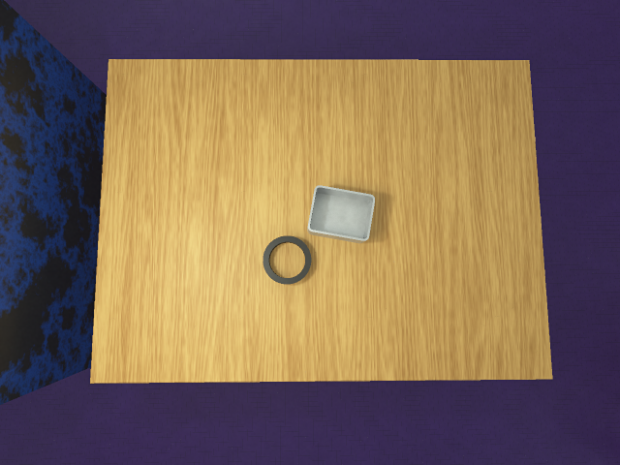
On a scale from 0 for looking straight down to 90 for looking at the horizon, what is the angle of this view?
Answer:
Roughly 7 degrees.
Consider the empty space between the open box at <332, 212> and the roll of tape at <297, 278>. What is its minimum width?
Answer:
Roughly 0.02 meters.
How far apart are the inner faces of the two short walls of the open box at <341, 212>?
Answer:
Roughly 0.12 meters.
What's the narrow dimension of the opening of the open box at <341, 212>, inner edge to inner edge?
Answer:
Roughly 0.09 meters.
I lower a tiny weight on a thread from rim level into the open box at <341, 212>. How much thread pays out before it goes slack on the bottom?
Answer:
Roughly 0.05 meters.
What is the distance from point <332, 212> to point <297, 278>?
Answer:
Roughly 0.16 meters.
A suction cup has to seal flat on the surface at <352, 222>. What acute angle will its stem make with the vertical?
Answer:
Roughly 0 degrees.
